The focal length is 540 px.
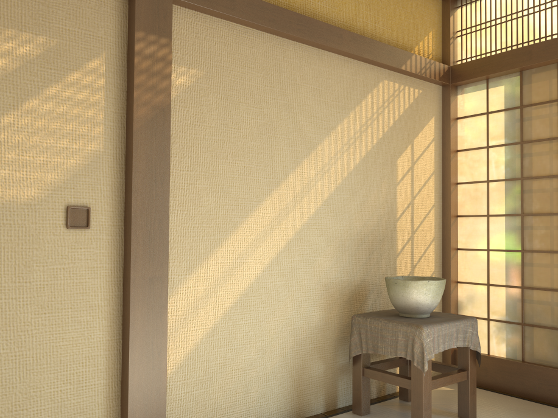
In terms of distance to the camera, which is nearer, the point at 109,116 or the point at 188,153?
the point at 109,116

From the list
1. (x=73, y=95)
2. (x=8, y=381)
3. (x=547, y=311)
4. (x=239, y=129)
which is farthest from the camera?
(x=547, y=311)

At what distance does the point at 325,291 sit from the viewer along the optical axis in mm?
3310

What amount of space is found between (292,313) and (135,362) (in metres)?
1.00

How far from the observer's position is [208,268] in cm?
280

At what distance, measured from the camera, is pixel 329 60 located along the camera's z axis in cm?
339

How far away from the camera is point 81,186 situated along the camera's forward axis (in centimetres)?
242

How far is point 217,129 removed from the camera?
2.86 m

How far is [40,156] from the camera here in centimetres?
232

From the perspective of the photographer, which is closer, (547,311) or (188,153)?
(188,153)

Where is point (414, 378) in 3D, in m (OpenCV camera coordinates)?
(0.73, 0.91, 2.88)

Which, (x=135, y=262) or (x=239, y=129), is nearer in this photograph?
(x=135, y=262)

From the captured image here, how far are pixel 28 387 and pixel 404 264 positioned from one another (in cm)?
248

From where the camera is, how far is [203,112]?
9.23 ft

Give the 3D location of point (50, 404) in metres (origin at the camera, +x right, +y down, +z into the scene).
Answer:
(-0.97, 0.83, 2.31)

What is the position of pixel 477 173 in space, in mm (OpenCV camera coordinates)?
(1468, -266, 3971)

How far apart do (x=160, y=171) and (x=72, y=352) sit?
89 cm

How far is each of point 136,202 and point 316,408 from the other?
1.69m

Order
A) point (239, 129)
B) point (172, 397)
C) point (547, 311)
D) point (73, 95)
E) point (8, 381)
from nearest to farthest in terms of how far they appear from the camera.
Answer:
point (8, 381) < point (73, 95) < point (172, 397) < point (239, 129) < point (547, 311)

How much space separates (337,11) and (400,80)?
2.32 feet

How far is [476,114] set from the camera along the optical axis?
157 inches

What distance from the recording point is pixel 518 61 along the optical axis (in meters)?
3.66

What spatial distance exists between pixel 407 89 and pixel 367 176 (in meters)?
0.78
